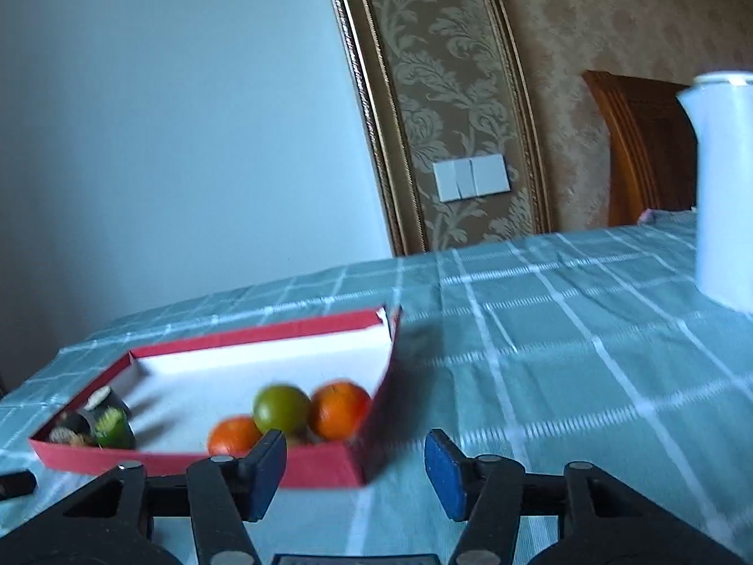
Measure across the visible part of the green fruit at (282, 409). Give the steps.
Real size ≈ 3.4 cm
Edge pixels: (253, 405), (309, 414)
Apparent size = √((309 − 253)² + (414 − 405)²) = 57 px
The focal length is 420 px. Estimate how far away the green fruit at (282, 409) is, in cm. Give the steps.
Distance from the camera = focal length × real size ÷ apparent size = 420 × 3.4 ÷ 57 = 25.1 cm
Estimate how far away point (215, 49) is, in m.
0.748
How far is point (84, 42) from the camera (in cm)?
68.2
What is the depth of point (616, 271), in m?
0.426
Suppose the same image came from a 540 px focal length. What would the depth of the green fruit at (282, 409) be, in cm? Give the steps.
Distance from the camera = focal length × real size ÷ apparent size = 540 × 3.4 ÷ 57 = 32.2 cm
